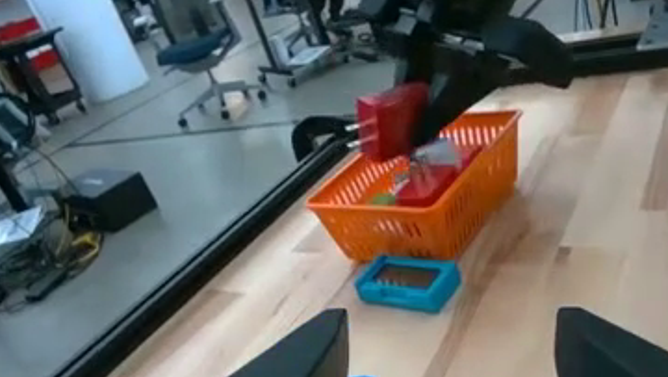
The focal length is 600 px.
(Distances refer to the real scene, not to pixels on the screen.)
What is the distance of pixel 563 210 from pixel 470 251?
7.5cm

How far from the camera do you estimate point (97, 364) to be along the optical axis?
0.429 m

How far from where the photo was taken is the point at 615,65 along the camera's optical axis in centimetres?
61.9

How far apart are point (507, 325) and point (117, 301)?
237.8 cm

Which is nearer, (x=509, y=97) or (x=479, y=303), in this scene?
(x=479, y=303)

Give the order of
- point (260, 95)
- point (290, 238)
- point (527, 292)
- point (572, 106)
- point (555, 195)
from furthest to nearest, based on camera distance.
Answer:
1. point (260, 95)
2. point (572, 106)
3. point (290, 238)
4. point (555, 195)
5. point (527, 292)

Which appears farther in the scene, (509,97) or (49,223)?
(49,223)

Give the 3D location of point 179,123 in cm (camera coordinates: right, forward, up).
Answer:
(-112.4, 462.3, 47.2)

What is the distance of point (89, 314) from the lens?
2.461 metres

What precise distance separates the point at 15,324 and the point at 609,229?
9.001ft

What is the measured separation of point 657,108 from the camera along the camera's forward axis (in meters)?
0.511

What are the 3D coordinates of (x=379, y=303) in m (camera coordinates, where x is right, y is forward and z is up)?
(0.031, 0.392, -0.076)

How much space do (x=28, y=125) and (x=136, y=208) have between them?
72.5 cm

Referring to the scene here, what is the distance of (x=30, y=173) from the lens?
3806mm

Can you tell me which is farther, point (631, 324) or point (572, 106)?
point (572, 106)

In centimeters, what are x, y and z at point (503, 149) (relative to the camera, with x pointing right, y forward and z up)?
(12.4, 43.1, 2.8)

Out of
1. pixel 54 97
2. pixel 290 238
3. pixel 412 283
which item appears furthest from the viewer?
pixel 54 97

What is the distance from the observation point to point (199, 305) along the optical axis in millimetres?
474

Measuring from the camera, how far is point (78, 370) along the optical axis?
42.2 cm

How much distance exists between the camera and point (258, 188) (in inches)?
119.79

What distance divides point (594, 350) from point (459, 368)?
0.244 meters

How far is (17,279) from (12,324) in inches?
17.53

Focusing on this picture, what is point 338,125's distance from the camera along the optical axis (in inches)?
26.64
